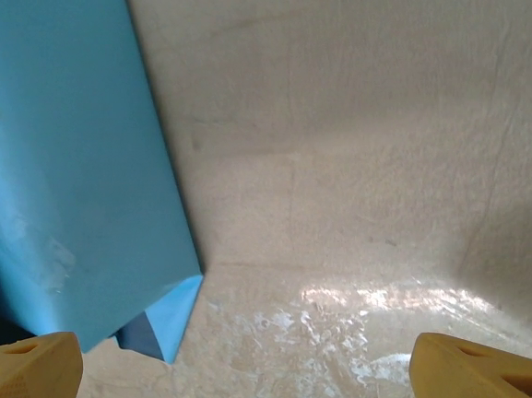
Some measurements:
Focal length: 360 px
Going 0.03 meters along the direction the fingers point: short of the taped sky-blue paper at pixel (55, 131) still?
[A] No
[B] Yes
B
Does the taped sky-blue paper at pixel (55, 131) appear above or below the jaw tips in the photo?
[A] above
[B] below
A
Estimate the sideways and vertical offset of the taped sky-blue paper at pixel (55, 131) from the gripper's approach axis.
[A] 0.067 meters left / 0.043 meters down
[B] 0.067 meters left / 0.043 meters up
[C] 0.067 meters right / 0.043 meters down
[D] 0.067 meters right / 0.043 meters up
B
